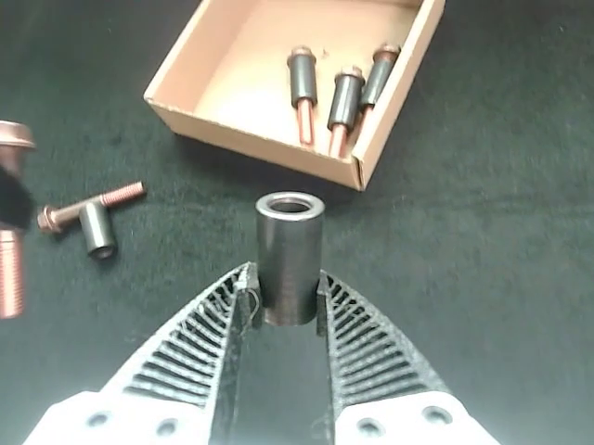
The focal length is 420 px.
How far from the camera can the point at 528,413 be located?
0.201 meters

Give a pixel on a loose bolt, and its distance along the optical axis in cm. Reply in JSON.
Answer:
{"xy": [69, 214], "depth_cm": 29.6}

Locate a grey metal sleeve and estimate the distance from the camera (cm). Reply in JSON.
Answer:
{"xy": [290, 252], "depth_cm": 11.7}

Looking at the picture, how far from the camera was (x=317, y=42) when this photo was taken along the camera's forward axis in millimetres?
319

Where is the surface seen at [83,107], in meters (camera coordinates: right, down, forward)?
(-0.174, -0.091, 0.352)

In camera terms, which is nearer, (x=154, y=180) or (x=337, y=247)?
(x=337, y=247)

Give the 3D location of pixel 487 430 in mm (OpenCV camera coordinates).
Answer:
(93, 103, 202)

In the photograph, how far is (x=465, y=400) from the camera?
0.688ft

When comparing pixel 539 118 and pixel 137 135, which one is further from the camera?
pixel 137 135

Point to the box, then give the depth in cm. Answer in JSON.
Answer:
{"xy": [246, 137], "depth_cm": 26.7}

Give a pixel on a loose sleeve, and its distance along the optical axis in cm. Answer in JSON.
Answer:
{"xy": [96, 230], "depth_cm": 28.3}

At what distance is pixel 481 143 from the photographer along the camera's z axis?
0.262m

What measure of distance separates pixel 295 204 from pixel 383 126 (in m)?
0.146

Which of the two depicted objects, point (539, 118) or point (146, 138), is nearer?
point (539, 118)

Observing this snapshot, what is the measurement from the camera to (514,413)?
202 mm

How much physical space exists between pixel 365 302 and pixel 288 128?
0.203 meters

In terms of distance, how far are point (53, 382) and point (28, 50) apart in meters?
0.312

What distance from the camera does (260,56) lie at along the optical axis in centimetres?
32.7

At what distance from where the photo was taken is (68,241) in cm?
31.2

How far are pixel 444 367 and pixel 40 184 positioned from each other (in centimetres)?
31.5

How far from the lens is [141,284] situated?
0.285m
